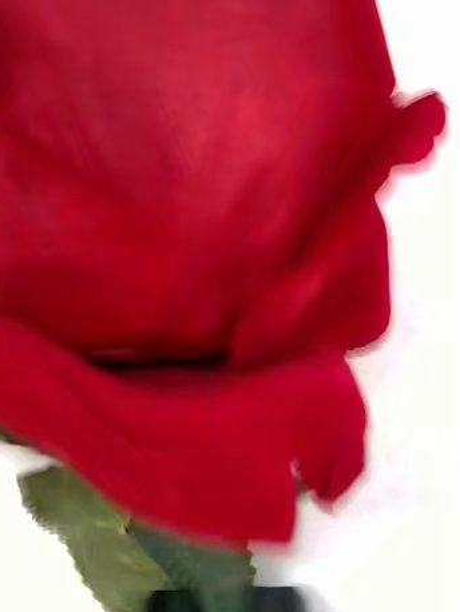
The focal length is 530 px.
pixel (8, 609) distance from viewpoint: 105 millimeters.
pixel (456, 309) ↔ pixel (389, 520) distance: 43 millimeters.
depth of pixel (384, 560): 99 millimeters.
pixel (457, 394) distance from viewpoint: 101 millimeters.
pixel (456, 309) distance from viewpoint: 102 millimeters.
